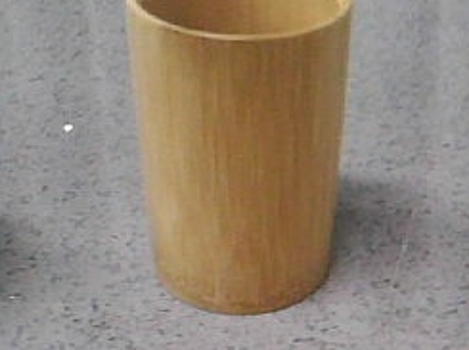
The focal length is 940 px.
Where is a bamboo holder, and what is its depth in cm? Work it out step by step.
Pixel: (242, 125)
Edge pixels: (140, 131), (341, 131)
Span in the image = 341 - 140 = 201 px
Real span ≈ 7.6 cm
Depth = focal length * real span / span in the image = 940 * 7.6 / 201 = 35.5 cm
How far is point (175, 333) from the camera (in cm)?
38.8
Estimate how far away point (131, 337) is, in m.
0.384
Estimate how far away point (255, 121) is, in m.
0.335
